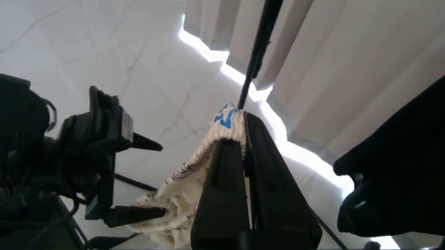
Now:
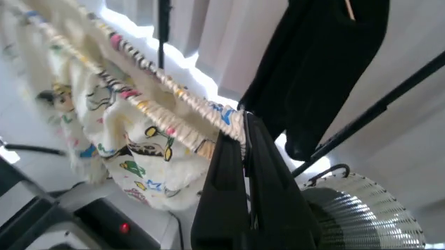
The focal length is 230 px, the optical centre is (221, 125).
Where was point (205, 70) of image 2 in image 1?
[275, 107]
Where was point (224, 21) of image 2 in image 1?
[314, 58]
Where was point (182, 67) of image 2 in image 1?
[254, 100]
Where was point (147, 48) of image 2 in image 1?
[220, 75]
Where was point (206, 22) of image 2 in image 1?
[291, 57]
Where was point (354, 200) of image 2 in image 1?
out of view
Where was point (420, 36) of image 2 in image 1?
out of view
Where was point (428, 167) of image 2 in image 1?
out of view
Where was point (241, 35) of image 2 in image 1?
[335, 77]
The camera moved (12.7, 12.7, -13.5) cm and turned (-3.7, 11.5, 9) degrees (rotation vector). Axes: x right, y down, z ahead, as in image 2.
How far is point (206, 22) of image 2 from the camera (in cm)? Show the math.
In image 1: (291, 57)
Lens distortion: small
Corrected for the turn = (291, 57) rotated by (3.7, -11.5, -9) degrees = (232, 37)
Parallax in x = 232 - 206 = 26 px
Pixels from centre = 232 - 221 = 11 px
Depth = (focal length * move right - pixels from centre * move ahead) / parallax = (230 * 12.7 - 11 * (-13.5)) / 26 = (2921 - (-148.5)) / 26 = 3069.5 / 26 = 118.1 cm
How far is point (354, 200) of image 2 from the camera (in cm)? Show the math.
In image 1: out of view, so can't triangulate
Estimated depth ≈ 82.2 cm
